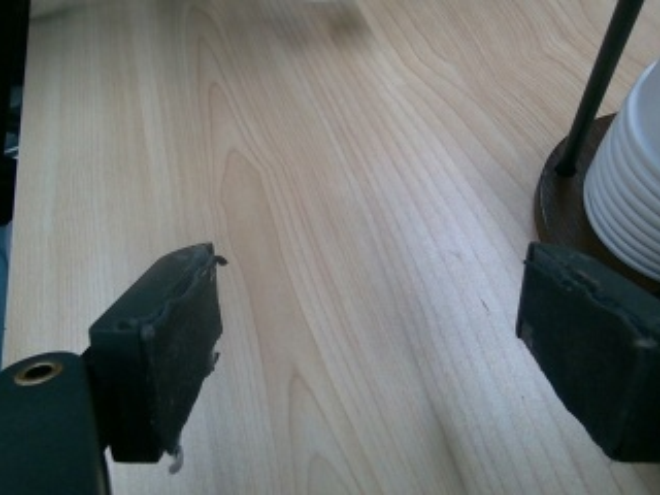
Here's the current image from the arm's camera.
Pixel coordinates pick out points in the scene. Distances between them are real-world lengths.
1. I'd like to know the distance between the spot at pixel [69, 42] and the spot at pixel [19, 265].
The distance separating the spot at pixel [69, 42] and the spot at pixel [19, 265] is roughly 18.3 cm.
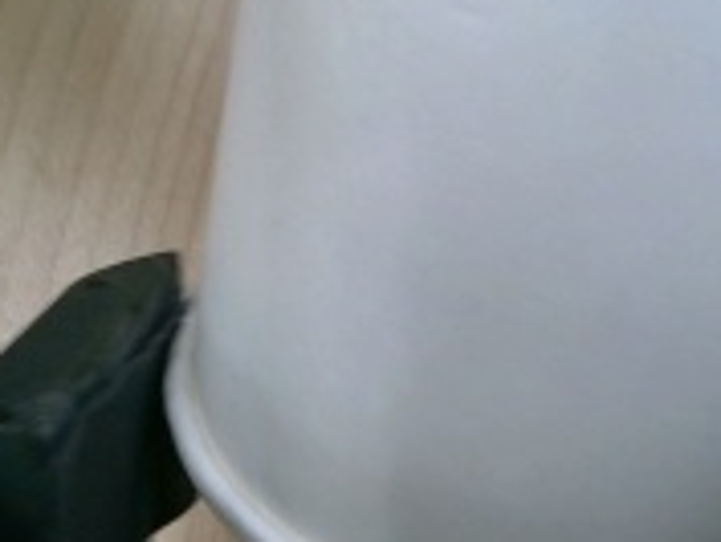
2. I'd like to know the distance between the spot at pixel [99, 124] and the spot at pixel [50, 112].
The distance separating the spot at pixel [99, 124] and the spot at pixel [50, 112] is roughly 0.9 cm.
